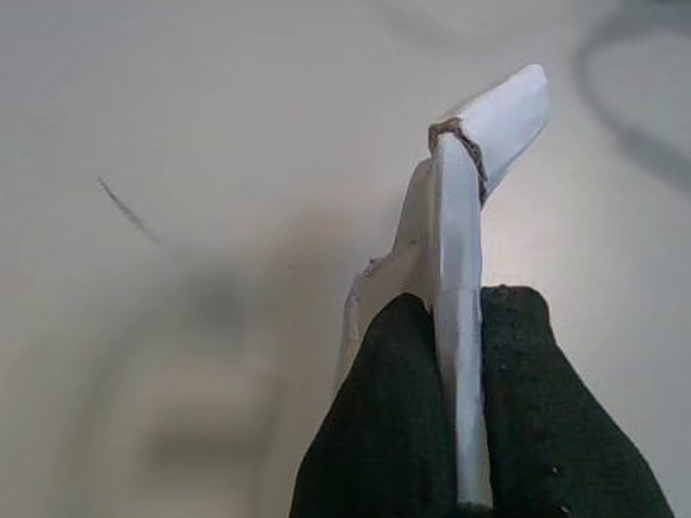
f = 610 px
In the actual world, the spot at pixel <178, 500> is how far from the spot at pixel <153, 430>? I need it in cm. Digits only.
1.9
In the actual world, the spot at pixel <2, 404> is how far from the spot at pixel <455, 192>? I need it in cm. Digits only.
14.0
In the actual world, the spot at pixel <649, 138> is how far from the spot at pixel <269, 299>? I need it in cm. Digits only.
13.2
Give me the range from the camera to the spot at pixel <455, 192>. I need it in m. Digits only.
0.085
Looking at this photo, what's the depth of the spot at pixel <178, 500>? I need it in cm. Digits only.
14.9
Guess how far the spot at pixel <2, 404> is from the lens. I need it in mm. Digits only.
165
